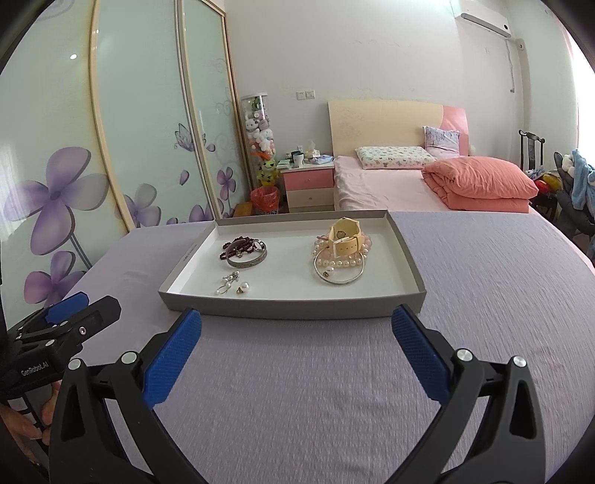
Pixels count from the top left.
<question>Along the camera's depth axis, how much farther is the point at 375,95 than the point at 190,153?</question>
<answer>46.0 cm</answer>
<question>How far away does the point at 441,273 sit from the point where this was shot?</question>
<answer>27.2 cm</answer>
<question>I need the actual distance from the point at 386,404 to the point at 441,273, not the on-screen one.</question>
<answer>19.9 cm</answer>
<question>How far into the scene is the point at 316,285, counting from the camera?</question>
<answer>28.9 cm</answer>
